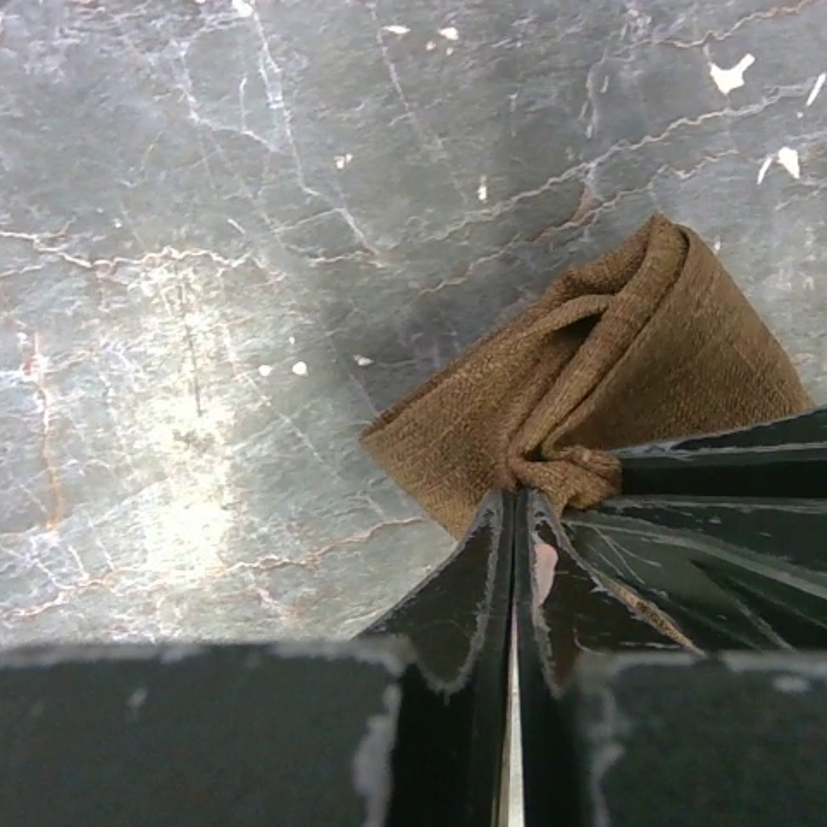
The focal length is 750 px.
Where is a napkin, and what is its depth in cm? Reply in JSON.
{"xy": [636, 354], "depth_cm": 15.3}
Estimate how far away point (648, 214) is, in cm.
17.3
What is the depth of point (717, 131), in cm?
17.3
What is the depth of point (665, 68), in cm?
16.6
